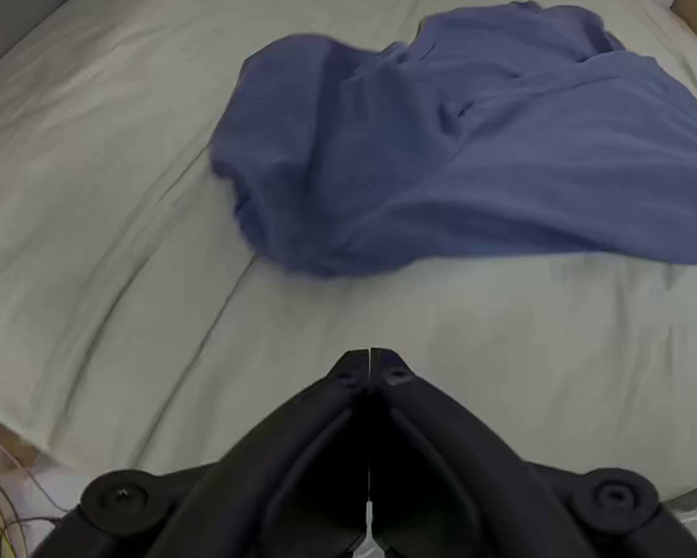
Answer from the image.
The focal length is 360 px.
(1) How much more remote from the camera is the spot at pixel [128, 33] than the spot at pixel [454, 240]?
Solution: 77 millimeters
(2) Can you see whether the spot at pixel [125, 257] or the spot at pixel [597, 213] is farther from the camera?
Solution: The spot at pixel [597, 213]
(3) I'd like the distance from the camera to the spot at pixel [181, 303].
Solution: 172 millimeters
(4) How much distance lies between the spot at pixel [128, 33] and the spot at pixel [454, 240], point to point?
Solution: 388 millimeters
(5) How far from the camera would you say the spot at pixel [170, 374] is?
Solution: 157 millimeters
